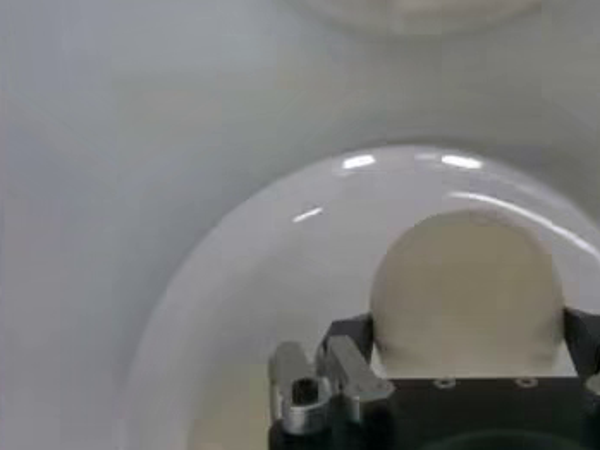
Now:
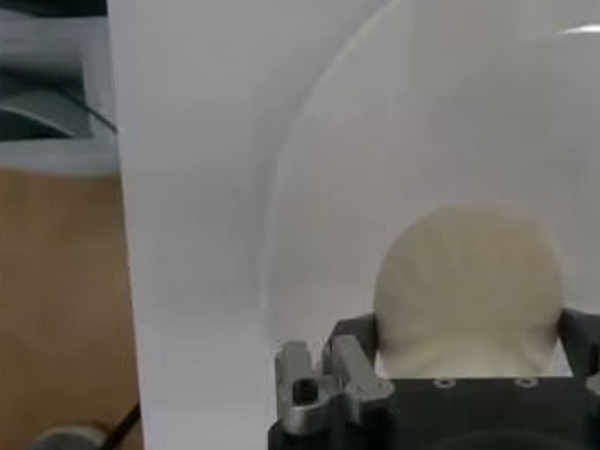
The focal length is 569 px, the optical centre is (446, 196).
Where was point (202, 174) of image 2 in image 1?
[66, 370]
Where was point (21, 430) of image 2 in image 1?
out of view
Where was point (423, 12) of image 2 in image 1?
[248, 224]
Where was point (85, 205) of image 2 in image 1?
out of view
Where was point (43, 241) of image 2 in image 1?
out of view
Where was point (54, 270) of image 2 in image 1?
out of view
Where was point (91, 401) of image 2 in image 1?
out of view
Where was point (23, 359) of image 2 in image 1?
out of view
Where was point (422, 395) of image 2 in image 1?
on the gripper
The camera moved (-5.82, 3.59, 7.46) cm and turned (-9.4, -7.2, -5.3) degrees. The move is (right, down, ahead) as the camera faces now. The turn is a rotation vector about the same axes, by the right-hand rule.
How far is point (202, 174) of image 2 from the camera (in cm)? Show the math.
Match in image 1: (66, 370)
Lens distortion: small
Without the rotation = (66, 370) rotated by (9.4, 7.2, 5.3) degrees = (162, 235)
Shift in y = 235 − 174 = 61 px
Pixels from centre = 235 − 196 = 39 px
Depth = (focal length × move down − pixels from centre × move ahead) / shift = (569 × 3.59 − 39 × 7.46) / 61 = (2042.71 − 290.94) / 61 = 1751.77 / 61 = 28.7 cm
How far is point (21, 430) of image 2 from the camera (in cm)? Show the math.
Match in image 1: out of view, so can't triangulate
Depth ≈ 106.4 cm
